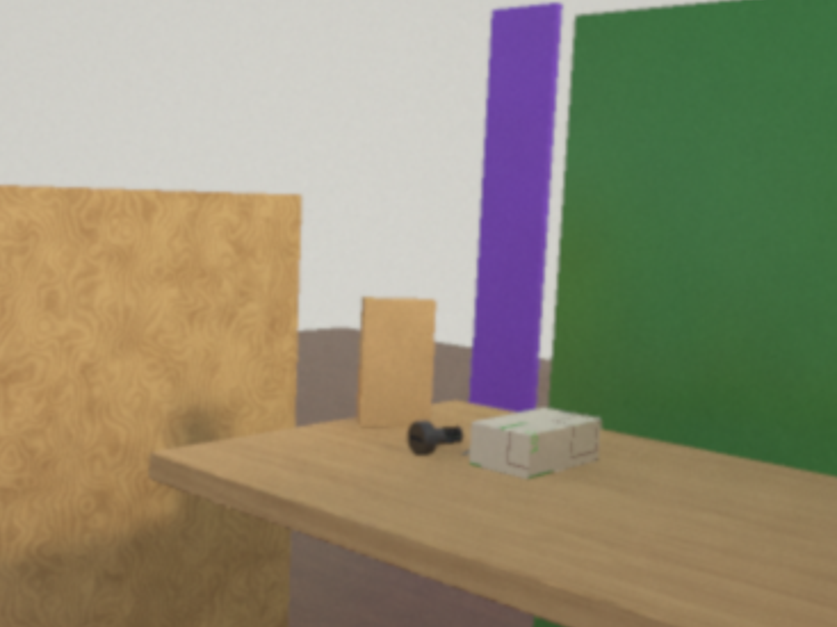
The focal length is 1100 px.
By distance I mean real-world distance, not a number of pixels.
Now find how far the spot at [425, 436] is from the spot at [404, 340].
175 mm
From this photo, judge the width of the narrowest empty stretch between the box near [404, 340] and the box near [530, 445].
142 mm
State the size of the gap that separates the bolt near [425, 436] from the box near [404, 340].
109 mm
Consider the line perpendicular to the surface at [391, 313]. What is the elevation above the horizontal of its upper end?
1 deg
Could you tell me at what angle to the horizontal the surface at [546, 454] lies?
90 deg
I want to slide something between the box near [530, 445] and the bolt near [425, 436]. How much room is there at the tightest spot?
37 mm
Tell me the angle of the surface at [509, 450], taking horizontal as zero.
90 deg
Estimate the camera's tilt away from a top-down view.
84 deg
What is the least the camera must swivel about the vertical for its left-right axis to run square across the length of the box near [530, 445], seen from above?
40 deg
